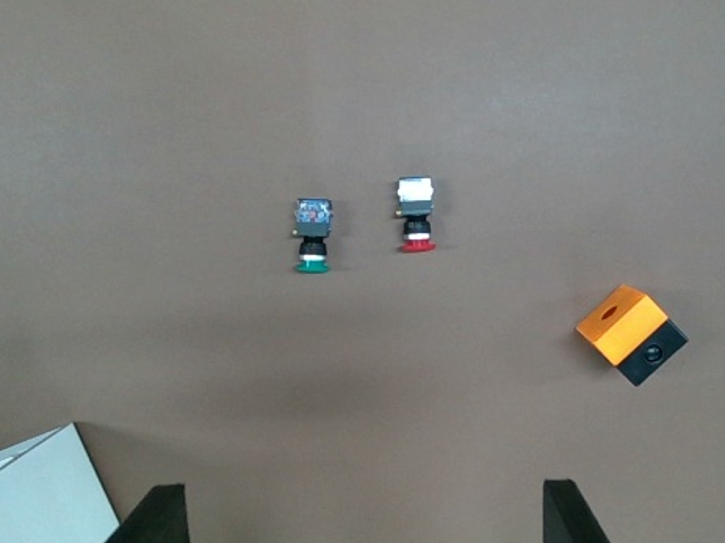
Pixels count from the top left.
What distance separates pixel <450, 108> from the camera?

25.5in

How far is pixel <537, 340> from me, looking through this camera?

26.4in

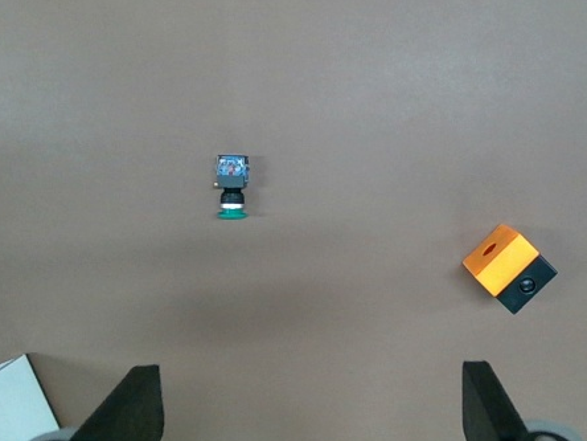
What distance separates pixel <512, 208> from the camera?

24.8in

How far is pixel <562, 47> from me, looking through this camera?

23.3in

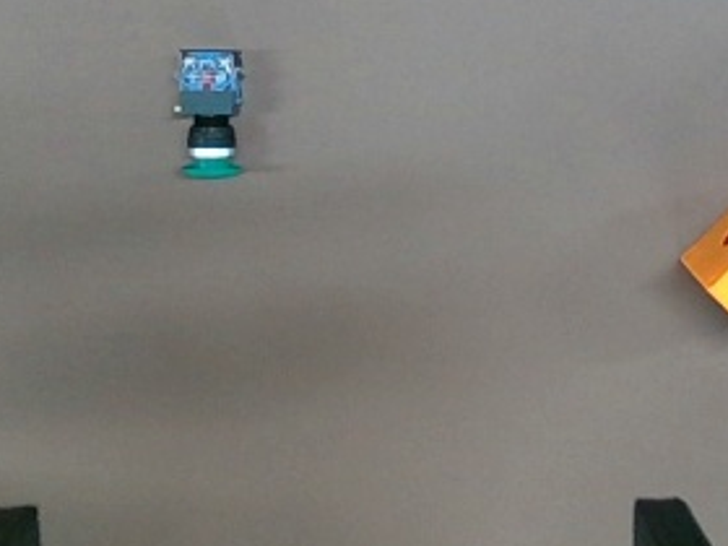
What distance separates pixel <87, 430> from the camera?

27.5in

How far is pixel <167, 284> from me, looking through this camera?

26.3in

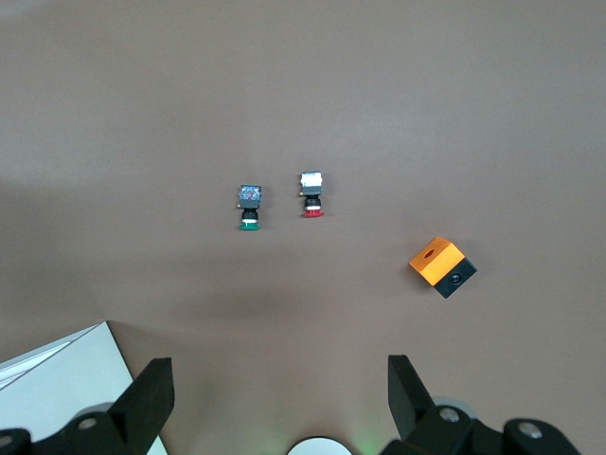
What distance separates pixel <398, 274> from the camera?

26.9in

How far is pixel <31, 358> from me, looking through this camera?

24.8in

